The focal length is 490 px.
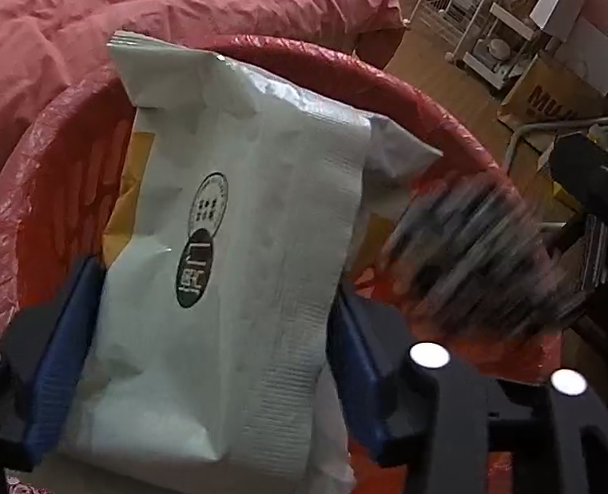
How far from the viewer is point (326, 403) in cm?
10.2

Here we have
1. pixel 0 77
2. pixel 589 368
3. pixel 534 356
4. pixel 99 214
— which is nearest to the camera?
pixel 534 356

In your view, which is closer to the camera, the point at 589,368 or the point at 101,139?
the point at 101,139

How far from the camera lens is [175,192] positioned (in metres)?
0.11

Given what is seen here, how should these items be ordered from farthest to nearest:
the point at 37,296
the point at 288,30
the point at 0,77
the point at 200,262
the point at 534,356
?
the point at 288,30, the point at 0,77, the point at 534,356, the point at 37,296, the point at 200,262

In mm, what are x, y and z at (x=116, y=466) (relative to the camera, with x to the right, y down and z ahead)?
(-35, 46, 88)

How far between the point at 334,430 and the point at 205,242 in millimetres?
50

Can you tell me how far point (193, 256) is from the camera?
0.10 metres

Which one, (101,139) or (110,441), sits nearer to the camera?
(110,441)

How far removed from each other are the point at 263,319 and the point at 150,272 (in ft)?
0.09

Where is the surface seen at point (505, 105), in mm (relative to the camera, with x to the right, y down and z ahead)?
(774, -485, 1694)

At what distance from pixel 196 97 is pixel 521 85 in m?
1.79

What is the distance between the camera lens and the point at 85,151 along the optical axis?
0.745ft

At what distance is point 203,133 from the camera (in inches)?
4.47

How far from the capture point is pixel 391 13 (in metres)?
1.08

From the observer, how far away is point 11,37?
52.2 cm

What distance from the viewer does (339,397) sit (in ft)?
0.34

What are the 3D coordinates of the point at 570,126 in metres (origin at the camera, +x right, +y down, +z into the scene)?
(1.007, -0.379, 1.608)

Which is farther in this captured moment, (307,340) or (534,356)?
(534,356)

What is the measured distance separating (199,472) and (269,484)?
0.01 m

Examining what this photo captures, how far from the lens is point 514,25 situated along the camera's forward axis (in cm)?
163.5

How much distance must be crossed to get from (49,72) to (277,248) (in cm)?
57.6
